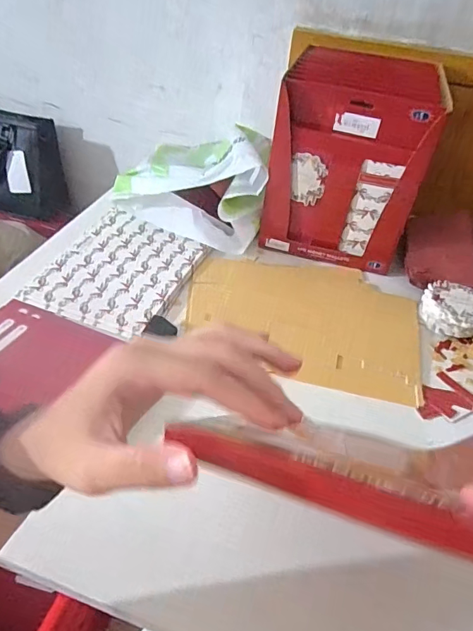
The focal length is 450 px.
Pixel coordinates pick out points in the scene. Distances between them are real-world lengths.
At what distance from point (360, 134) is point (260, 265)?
224 millimetres

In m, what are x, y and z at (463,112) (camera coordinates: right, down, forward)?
(0.364, -0.325, 0.728)

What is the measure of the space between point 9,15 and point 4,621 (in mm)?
1075

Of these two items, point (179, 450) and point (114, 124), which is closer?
point (179, 450)

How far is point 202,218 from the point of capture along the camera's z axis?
68.4 cm

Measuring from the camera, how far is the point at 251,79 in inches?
32.34

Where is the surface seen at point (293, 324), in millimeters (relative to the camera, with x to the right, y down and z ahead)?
(74, 12, 592)

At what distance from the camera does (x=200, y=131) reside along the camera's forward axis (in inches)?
35.03

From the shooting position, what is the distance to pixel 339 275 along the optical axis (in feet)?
2.23

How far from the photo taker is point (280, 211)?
671 millimetres

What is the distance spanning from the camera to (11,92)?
0.97 m

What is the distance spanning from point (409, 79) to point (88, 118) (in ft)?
2.13

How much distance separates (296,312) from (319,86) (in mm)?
282

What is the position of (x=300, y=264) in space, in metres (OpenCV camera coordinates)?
(0.099, -0.078, 0.698)

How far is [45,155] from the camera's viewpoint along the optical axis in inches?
37.64

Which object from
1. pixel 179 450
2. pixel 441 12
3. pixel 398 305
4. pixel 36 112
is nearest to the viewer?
pixel 179 450

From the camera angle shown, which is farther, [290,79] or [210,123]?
[210,123]

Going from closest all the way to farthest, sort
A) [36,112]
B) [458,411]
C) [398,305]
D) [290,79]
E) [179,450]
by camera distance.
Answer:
1. [179,450]
2. [458,411]
3. [290,79]
4. [398,305]
5. [36,112]

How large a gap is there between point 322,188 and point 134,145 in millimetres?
489

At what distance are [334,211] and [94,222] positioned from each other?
0.38 m

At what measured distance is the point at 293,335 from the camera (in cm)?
57.4

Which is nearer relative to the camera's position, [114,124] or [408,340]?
[408,340]

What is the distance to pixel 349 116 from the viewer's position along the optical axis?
1.871 ft
